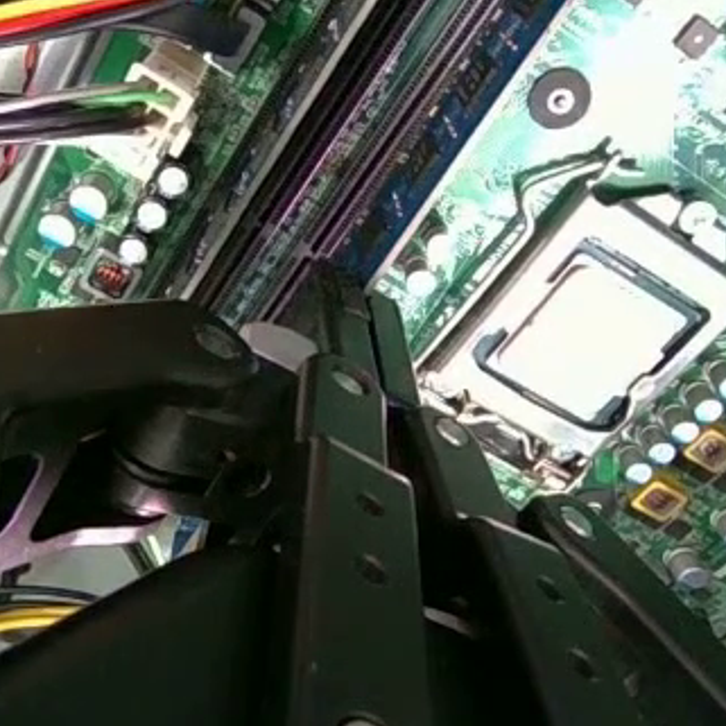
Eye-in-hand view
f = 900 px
the square metal processor socket at (x=605, y=308) width (real): 0.05 m.
the motherboard at (x=620, y=107) depth from viewpoint: 0.18 m.
the square metal processor socket at (x=605, y=308) observed depth: 0.19 m.
